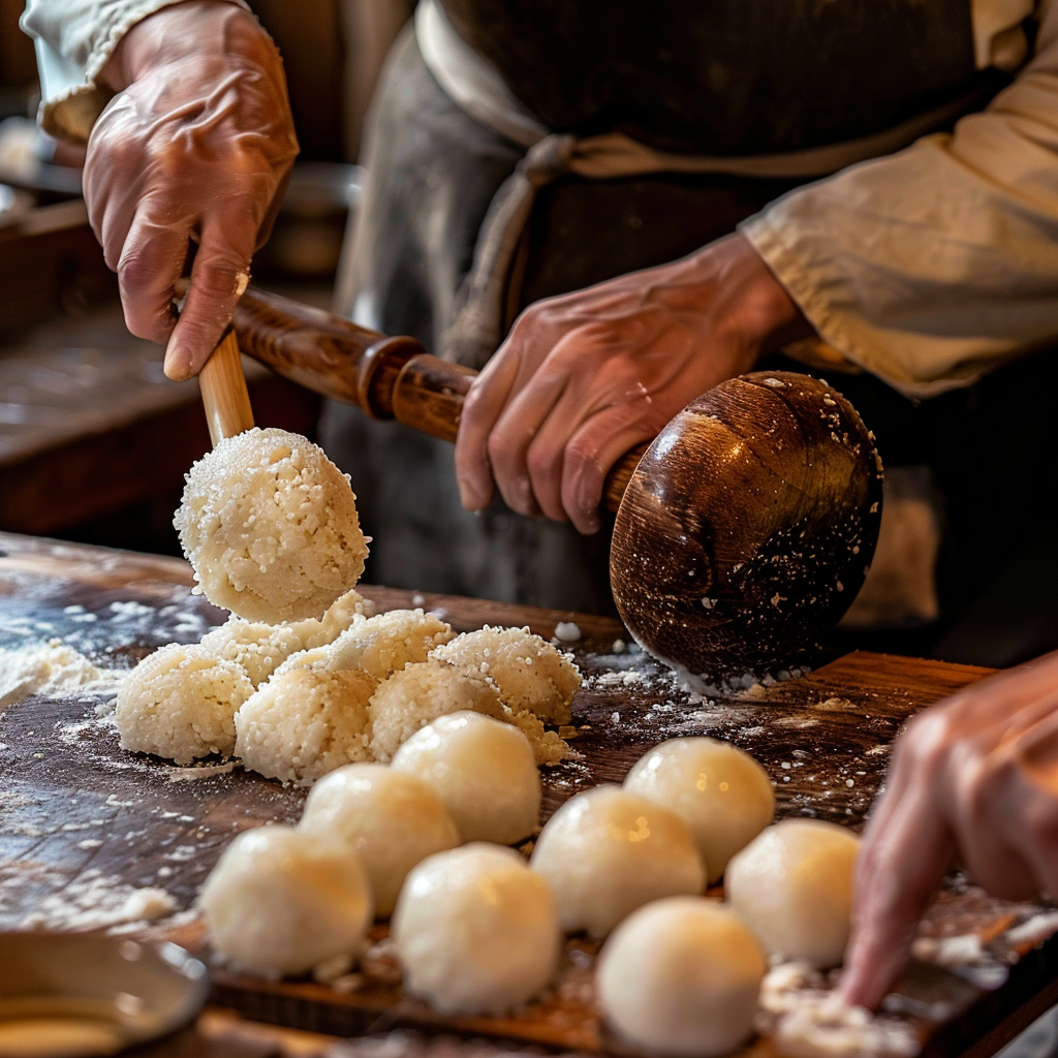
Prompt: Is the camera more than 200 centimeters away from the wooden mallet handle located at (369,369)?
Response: No.

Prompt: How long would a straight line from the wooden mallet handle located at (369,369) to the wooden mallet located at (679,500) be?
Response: Somewhere around 20.7 centimeters.

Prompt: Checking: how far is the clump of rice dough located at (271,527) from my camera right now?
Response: Close to 94.9 centimeters.

